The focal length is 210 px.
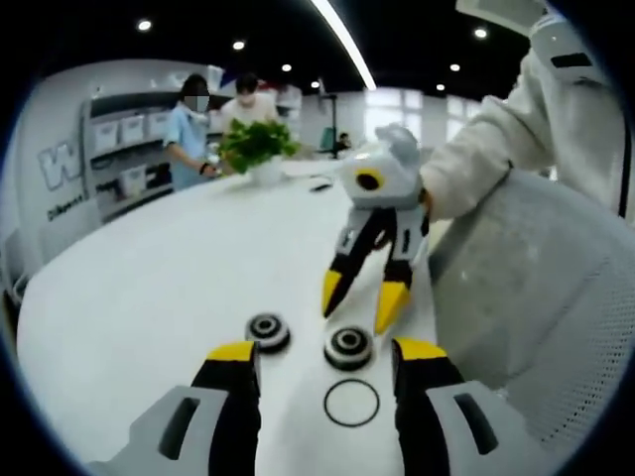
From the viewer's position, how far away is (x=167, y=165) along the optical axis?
1896 millimetres

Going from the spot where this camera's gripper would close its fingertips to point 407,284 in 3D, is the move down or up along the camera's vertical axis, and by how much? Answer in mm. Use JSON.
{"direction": "up", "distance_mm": 23}

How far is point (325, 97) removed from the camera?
184.9 centimetres

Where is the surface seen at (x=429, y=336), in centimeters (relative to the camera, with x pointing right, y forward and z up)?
(11.1, 18.2, -9.6)

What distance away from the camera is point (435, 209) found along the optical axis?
26.7 cm

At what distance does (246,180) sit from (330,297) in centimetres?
101.4

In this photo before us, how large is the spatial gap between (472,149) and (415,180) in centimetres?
16.1

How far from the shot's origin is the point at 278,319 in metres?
0.192

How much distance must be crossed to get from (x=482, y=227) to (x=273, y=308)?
29.7 centimetres

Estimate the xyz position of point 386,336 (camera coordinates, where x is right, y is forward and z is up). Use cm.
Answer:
(6.5, 19.0, -9.4)

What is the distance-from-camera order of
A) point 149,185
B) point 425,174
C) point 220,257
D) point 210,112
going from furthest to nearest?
point 210,112, point 149,185, point 220,257, point 425,174

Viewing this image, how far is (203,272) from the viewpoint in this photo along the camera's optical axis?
29.4cm

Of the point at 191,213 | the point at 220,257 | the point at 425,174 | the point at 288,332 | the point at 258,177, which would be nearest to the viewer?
the point at 288,332

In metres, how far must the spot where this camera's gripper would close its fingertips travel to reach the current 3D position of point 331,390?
0.066

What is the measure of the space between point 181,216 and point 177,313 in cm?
47.2

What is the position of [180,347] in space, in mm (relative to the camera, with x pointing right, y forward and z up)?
(-150, 166, -110)

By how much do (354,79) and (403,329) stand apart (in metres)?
5.649

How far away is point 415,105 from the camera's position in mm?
3807

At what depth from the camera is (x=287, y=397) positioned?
0.444ft

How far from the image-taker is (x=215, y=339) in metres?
0.184

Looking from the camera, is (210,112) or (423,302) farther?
(210,112)

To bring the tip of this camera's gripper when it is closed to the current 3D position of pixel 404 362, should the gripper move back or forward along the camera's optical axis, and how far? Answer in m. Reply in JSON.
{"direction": "back", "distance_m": 0.037}

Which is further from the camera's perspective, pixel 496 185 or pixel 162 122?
pixel 162 122

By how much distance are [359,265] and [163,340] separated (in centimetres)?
24.5

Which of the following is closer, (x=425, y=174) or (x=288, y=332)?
(x=288, y=332)

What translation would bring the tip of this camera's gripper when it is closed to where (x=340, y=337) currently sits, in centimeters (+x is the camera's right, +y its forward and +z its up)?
(1.3, 5.4, -2.3)

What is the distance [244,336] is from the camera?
0.192m
